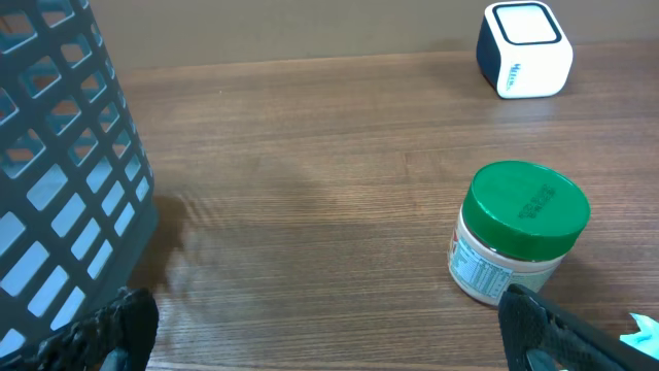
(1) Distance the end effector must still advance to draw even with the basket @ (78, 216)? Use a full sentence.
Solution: Counting only the direction the gripper points, the basket is ahead of the jaw tips by 105 mm.
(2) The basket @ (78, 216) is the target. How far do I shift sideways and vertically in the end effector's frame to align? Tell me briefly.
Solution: Go 156 mm to the left and 35 mm down.
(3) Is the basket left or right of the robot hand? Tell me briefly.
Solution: Measured against the claw, the basket lies left.
